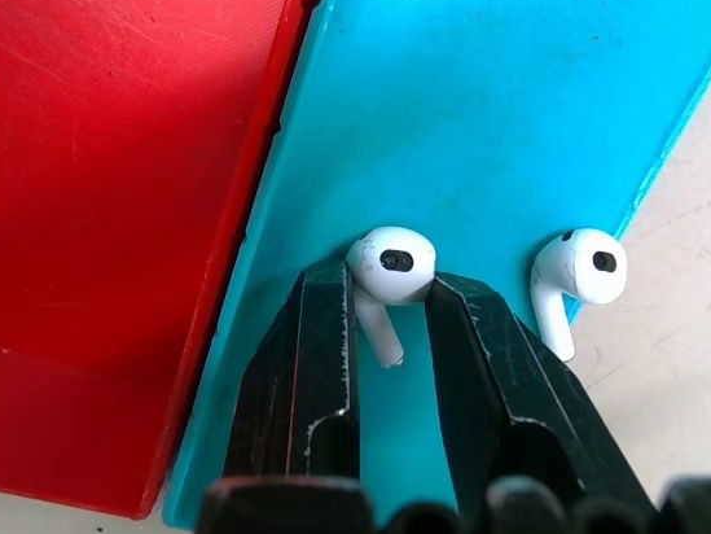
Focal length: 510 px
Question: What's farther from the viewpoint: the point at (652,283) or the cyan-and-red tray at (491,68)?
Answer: The point at (652,283).

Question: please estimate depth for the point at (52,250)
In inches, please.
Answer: 4.2 in.

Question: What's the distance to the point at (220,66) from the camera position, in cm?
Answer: 9.9 cm.

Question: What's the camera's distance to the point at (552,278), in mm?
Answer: 106 mm.

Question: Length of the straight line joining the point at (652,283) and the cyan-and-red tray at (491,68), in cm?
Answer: 6.7 cm.

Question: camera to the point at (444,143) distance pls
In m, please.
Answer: 0.101 m.

